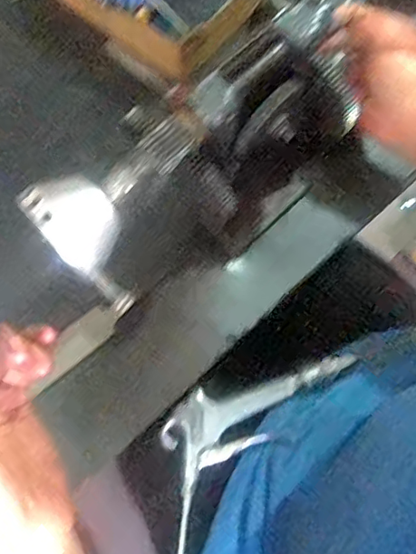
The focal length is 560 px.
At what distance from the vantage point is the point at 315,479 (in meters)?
0.488

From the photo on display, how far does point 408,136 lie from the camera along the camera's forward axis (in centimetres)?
40.5

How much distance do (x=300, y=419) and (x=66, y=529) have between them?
0.293 m

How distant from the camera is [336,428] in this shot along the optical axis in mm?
498

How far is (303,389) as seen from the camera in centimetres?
52.0

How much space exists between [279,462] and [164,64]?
0.351m

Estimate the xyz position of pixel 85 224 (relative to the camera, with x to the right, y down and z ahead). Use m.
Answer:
(-0.056, -0.025, 0.252)

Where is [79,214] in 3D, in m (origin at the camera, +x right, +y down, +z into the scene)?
(-0.059, -0.029, 0.250)

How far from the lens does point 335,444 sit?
493mm

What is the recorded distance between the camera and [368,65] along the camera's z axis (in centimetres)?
38.7

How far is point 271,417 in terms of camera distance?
51.8 cm

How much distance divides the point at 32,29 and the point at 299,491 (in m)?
0.458

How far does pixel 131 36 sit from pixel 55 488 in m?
0.356

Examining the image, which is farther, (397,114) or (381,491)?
(381,491)

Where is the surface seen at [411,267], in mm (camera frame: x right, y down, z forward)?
(350, -22, 1009)

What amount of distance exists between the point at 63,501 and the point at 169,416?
0.264 metres

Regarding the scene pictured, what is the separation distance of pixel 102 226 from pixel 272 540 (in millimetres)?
328

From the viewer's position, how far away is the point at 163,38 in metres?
0.447

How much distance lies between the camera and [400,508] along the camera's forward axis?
45.3 centimetres

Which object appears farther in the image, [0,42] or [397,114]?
[0,42]
